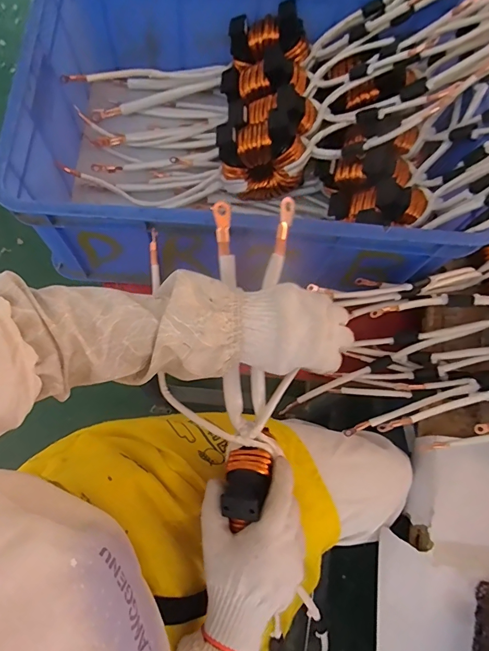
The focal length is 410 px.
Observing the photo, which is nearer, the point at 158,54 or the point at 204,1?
the point at 204,1

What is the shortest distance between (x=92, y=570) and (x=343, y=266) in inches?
19.32

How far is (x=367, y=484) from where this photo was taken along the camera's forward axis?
505 millimetres

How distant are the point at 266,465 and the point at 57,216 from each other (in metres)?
0.386

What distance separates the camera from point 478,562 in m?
0.496

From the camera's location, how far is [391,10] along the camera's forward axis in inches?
24.40

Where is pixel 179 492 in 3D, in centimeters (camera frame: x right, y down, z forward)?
(-7.4, 18.8, 43.4)

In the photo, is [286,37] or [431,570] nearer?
[431,570]

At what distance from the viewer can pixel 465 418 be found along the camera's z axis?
580 mm

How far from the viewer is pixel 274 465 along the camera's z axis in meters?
0.394

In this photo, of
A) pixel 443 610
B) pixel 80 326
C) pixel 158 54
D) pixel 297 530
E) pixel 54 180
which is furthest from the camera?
pixel 158 54

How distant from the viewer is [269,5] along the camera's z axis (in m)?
0.665

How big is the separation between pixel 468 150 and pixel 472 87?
83mm

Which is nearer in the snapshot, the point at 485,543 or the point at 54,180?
the point at 485,543

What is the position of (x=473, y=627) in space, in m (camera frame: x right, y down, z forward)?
(0.264, 0.353, 0.470)

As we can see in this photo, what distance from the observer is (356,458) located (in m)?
0.517

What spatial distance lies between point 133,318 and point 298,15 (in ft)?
1.936

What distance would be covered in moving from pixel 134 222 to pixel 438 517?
0.522 metres

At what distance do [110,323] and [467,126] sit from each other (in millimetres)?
541

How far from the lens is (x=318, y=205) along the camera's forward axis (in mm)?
729

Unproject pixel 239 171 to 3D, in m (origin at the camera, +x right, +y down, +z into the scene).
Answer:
(-0.012, -0.231, 0.654)

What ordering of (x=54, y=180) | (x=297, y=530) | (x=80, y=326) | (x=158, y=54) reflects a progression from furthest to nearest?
(x=158, y=54), (x=54, y=180), (x=297, y=530), (x=80, y=326)

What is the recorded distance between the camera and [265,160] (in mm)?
616
